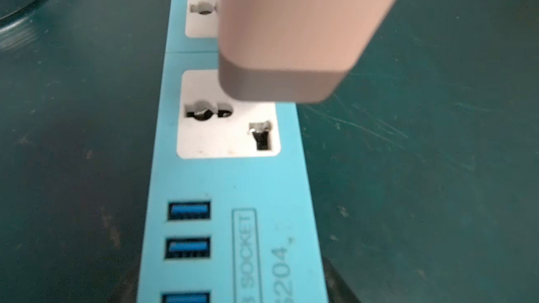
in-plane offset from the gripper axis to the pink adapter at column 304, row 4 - right 1 cm / up 8 cm
